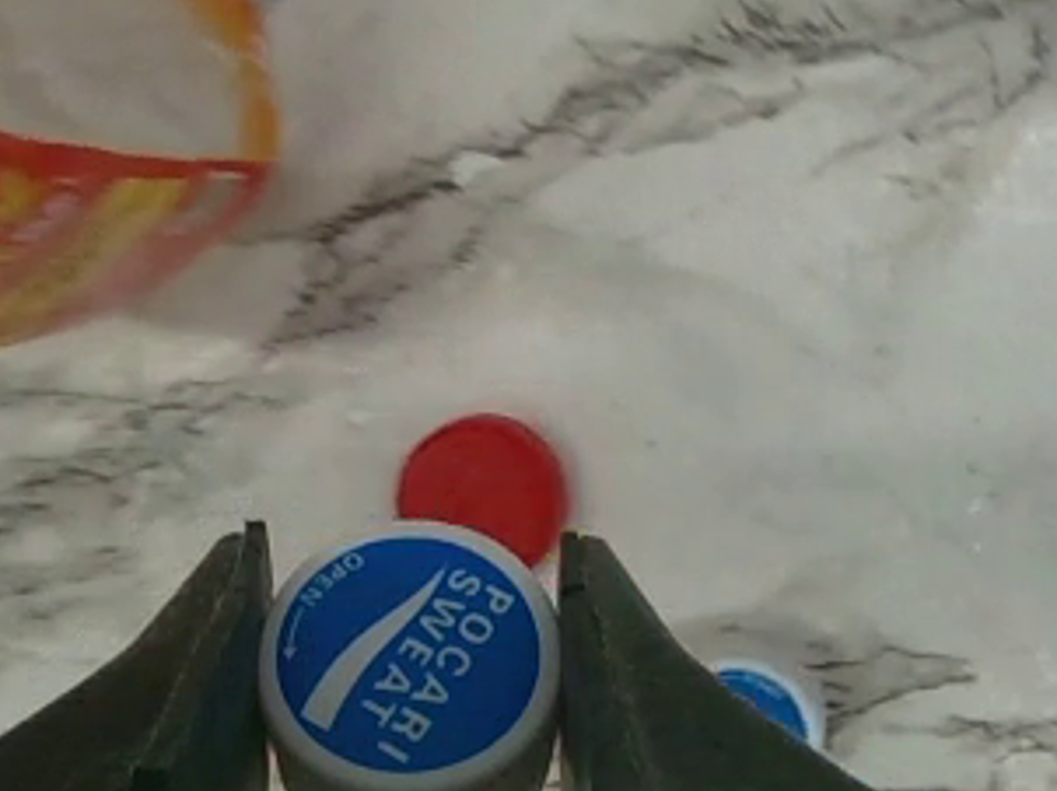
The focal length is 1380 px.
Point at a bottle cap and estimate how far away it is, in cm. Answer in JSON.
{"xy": [488, 474], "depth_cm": 26.0}
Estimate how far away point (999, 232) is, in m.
0.242
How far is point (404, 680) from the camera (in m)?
0.124
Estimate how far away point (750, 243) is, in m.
0.252
